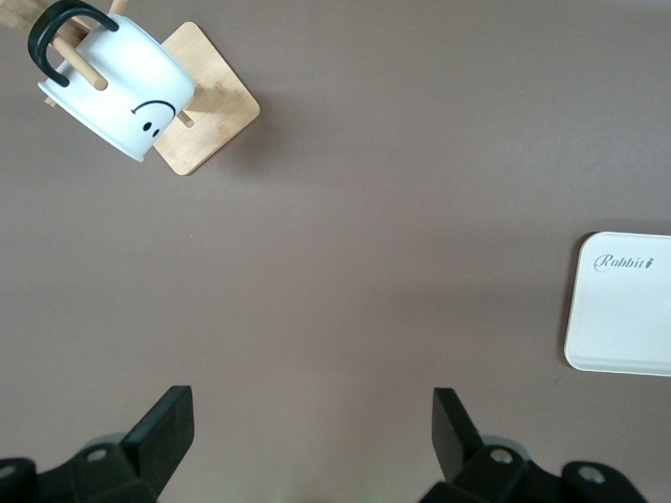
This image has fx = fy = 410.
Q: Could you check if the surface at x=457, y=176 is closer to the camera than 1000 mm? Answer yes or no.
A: Yes.
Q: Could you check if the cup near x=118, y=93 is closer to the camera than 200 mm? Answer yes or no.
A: No.
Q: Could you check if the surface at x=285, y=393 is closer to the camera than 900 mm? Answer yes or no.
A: Yes.
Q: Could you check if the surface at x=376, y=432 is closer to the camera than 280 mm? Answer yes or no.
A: No.
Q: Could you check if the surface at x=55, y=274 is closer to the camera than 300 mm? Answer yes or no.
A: No.
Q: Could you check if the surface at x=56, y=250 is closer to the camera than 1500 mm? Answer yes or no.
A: Yes.
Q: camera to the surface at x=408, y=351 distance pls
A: Around 653 mm.
